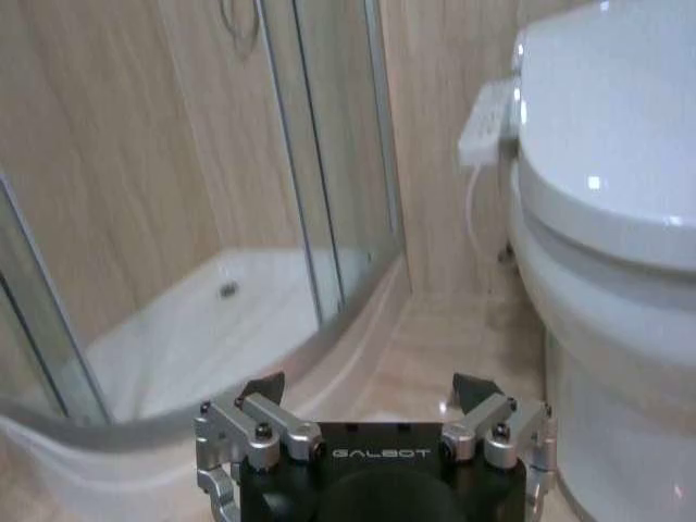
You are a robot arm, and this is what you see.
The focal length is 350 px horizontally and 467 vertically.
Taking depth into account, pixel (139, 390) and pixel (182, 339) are 0.2m apart.
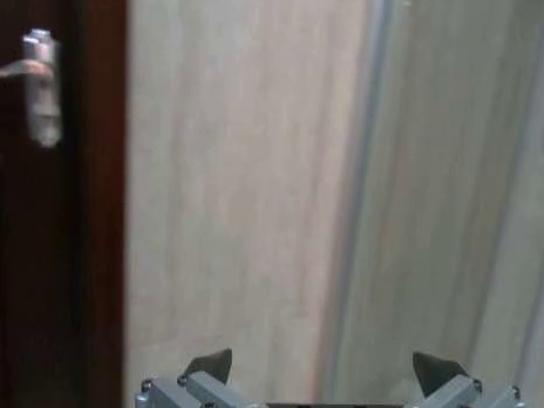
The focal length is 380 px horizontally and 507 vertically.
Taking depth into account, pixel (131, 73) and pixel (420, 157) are 0.6m apart.
